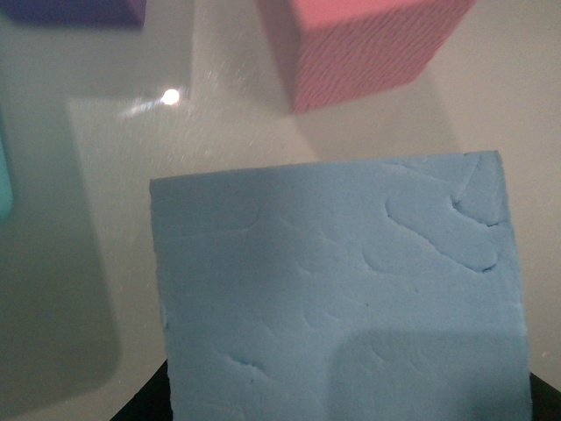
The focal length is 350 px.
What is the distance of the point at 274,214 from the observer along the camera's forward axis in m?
0.062

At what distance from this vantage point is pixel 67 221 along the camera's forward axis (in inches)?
6.12

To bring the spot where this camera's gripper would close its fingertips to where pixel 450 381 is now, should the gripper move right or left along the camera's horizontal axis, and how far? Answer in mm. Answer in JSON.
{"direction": "right", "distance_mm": 21}

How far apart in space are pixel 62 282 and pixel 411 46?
172 mm

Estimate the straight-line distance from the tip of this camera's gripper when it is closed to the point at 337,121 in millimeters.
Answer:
93

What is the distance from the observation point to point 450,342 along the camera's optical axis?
6.0 cm

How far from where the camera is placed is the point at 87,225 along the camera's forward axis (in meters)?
0.156

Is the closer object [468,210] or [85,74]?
[468,210]

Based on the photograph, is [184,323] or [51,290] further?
[51,290]

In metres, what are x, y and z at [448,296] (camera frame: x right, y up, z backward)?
(0.029, -0.014, -0.060)

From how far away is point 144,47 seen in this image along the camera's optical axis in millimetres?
168

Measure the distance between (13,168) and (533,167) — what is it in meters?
0.241

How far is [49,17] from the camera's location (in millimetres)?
155

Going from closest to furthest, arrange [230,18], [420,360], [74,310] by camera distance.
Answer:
[420,360] → [74,310] → [230,18]

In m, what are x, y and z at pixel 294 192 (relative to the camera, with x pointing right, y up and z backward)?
(0.003, 0.004, -0.062)

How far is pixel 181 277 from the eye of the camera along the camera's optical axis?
6.2 centimetres

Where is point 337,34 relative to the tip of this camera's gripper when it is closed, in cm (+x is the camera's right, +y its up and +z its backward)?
(0.9, 7.7, -0.6)

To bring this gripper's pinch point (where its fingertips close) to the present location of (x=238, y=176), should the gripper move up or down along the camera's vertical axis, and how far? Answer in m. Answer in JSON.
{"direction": "up", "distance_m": 0.028}

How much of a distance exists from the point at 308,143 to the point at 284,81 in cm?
3.0

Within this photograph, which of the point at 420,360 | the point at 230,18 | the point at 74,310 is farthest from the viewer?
the point at 230,18

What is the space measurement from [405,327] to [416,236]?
16 mm

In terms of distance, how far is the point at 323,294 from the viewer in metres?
0.060

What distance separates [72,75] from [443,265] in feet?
0.595

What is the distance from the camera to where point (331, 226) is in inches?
2.40

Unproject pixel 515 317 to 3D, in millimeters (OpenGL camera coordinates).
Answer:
(41, -18, -60)

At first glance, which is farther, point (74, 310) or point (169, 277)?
point (74, 310)

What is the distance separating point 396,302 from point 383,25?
0.090 m
